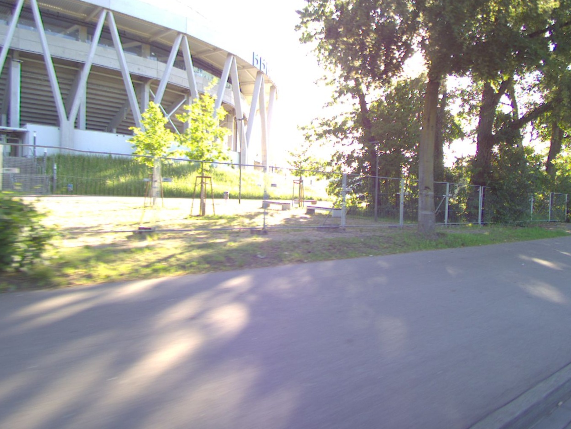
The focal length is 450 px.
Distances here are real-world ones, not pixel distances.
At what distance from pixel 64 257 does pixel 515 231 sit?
58.5ft

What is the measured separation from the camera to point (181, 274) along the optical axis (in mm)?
6873

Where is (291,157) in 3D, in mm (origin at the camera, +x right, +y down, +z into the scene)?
(437, -3870, 32181)

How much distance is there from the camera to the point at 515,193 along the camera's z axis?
82.0ft

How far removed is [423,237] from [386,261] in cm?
426

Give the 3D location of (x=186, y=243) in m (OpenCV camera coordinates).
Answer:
(-2.04, 0.58, 9.31)

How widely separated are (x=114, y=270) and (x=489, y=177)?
21.4 meters

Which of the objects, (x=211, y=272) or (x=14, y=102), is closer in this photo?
(x=211, y=272)

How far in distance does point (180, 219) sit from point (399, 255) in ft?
33.5

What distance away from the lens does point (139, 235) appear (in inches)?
445

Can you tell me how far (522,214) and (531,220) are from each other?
1.35 metres

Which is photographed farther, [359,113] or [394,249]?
[359,113]

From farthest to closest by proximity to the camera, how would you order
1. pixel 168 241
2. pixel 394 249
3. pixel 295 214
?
pixel 295 214 > pixel 394 249 > pixel 168 241

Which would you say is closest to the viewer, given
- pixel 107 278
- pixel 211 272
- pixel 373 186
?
pixel 107 278

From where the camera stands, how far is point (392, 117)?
30.0 metres

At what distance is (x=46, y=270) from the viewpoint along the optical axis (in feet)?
19.6

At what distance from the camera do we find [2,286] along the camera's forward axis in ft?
17.8

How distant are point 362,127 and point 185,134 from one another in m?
12.5

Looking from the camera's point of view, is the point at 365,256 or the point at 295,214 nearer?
the point at 365,256

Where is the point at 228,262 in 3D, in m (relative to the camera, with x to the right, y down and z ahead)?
(-1.01, 0.81, 8.00)

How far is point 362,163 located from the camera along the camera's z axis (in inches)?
1071

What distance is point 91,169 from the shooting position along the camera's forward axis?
144 ft

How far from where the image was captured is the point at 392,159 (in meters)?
28.7
